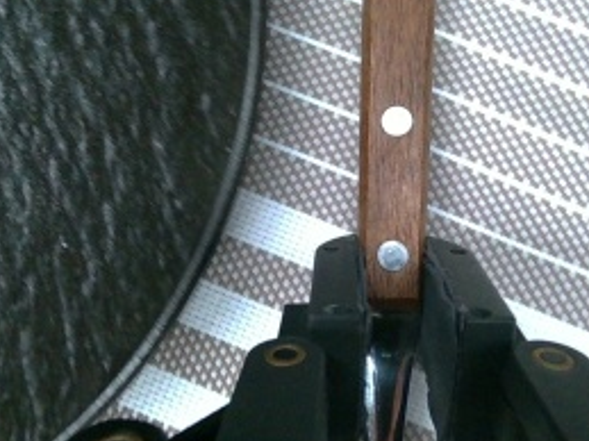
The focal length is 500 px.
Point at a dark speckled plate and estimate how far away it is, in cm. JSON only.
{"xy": [57, 82], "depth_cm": 10.4}
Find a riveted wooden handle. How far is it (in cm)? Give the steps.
Pixel: (410, 53)
Edge pixels: (360, 135), (428, 138)
Size in the image = √((428 − 360)² + (138 − 135)²) = 68 px
True size ≈ 1.2 cm
Distance from the camera = focal length × true size / size in the image = 500 × 1.2 / 68 = 8.8 cm
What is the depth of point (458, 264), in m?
0.09
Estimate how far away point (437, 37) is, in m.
0.11
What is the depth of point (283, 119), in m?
0.11
